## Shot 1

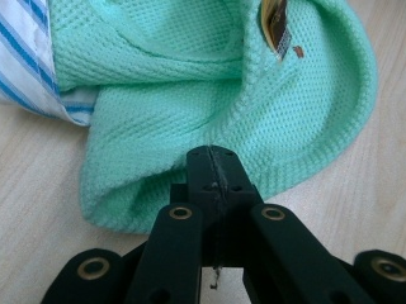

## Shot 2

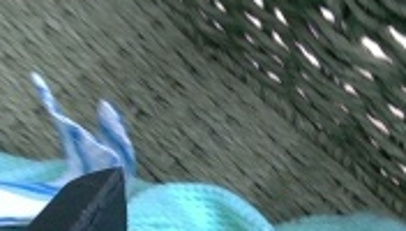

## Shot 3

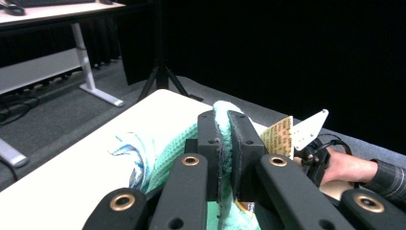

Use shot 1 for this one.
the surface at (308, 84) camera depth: 120 millimetres.
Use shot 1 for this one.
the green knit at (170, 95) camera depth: 101 millimetres.
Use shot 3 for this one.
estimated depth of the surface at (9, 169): 1159 millimetres.
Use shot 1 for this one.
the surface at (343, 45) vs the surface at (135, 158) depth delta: 41 millimetres.
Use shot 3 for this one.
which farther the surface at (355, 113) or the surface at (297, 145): The surface at (355, 113).
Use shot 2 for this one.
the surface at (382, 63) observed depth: 127 millimetres.
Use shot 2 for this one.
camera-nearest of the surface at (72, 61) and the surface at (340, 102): The surface at (340, 102).
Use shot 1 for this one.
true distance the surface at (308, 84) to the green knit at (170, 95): 60 millimetres.
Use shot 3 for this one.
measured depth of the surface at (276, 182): 61 millimetres.
